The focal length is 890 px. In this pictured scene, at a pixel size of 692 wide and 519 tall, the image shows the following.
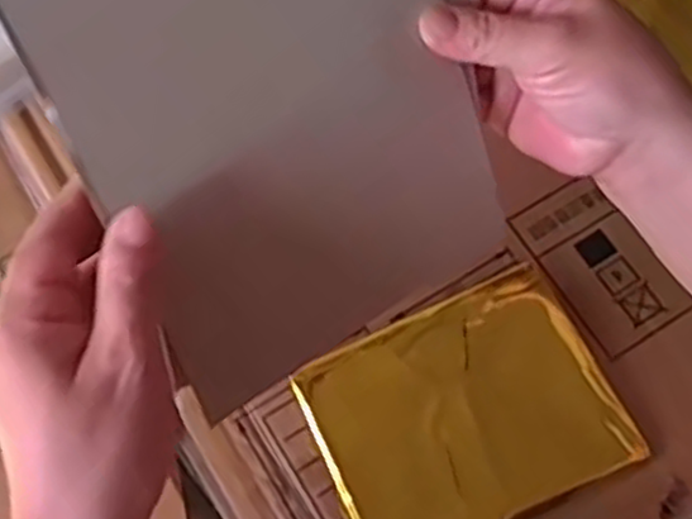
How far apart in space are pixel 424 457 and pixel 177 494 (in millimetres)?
121

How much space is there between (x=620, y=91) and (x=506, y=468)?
0.629ft

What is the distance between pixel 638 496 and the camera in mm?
459

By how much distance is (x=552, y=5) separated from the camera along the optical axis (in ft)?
1.232

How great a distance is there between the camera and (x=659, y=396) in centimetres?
48.0

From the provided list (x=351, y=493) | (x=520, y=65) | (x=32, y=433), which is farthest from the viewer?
(x=351, y=493)

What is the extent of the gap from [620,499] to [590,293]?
0.105 metres

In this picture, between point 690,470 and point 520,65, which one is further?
point 690,470

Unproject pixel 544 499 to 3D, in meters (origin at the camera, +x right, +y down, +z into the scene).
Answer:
(0.094, 0.115, 0.447)

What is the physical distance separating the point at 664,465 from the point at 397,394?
0.139 m

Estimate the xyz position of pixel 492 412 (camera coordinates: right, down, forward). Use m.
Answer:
(0.072, 0.075, 0.455)

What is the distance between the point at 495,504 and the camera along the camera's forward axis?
1.451ft

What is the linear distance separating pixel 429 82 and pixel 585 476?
209 millimetres

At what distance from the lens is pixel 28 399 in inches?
10.97

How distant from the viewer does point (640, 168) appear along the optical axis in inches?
15.13

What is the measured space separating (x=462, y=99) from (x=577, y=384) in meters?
0.167

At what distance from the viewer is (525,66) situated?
1.201 ft

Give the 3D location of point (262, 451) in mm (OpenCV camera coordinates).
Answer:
(-42, 95, 442)

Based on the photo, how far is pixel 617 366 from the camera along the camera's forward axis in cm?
48.1

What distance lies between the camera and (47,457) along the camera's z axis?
27.4cm

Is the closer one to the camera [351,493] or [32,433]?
[32,433]

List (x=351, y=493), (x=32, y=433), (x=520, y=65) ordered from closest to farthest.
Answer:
(x=32, y=433) → (x=520, y=65) → (x=351, y=493)

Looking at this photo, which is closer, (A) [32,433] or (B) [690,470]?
(A) [32,433]
